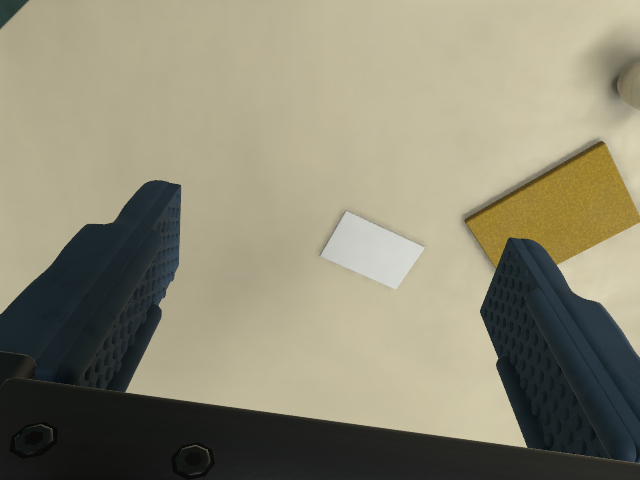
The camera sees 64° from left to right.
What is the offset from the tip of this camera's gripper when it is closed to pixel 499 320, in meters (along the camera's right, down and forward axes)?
(0.046, 0.020, -0.007)

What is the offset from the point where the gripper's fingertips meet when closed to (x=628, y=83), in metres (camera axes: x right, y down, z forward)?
(0.227, -0.121, 0.231)

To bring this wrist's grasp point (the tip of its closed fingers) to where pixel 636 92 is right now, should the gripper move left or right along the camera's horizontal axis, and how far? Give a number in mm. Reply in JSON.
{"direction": "right", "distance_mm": 228}

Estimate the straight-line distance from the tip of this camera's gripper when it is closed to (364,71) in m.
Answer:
0.291

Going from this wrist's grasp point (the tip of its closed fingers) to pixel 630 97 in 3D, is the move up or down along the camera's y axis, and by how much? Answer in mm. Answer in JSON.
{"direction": "up", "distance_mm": 111}

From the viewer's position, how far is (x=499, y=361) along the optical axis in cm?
13.6

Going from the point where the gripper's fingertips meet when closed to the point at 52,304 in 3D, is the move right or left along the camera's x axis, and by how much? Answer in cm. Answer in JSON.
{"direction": "left", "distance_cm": 5.3}

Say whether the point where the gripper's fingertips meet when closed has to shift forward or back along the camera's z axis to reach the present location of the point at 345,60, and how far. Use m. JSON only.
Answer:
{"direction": "forward", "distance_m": 0.250}

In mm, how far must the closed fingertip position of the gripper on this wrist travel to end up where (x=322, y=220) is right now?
320

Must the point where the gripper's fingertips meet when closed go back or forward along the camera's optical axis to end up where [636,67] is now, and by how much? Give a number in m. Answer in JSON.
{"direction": "forward", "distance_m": 0.230}

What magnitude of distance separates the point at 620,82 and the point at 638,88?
2.3cm

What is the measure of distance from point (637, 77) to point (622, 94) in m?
0.020

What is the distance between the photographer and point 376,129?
16.93 inches

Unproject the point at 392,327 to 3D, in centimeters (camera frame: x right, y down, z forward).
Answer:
(7.6, 9.1, 53.1)

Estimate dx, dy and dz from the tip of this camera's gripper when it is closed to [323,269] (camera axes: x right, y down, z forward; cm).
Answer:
(-0.2, 2.5, 34.6)

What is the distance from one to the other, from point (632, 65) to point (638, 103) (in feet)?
0.110

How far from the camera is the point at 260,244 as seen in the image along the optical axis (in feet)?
1.598

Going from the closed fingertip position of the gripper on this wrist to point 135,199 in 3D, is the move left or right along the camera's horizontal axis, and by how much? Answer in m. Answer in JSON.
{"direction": "left", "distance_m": 0.053}

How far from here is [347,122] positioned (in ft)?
1.403

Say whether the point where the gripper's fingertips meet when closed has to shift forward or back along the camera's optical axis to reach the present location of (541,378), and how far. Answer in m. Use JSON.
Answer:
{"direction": "back", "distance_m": 0.036}
